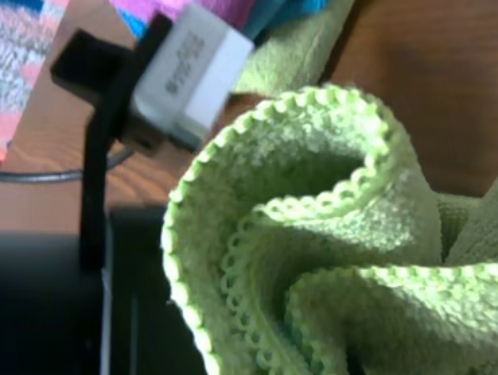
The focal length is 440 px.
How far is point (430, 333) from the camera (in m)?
0.092
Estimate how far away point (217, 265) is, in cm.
8.1
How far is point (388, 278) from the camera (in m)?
0.083
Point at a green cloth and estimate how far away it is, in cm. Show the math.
Position in the image: (286, 64)
Opposite edges: (276, 28), (330, 55)
Span in the image = sqrt((330 - 276)**2 + (55 - 28)**2) = 60 px
Actual span ~ 3.4 cm
Distance from the camera = focal length * actual span / span in the image = 440 * 3.4 / 60 = 24.9 cm
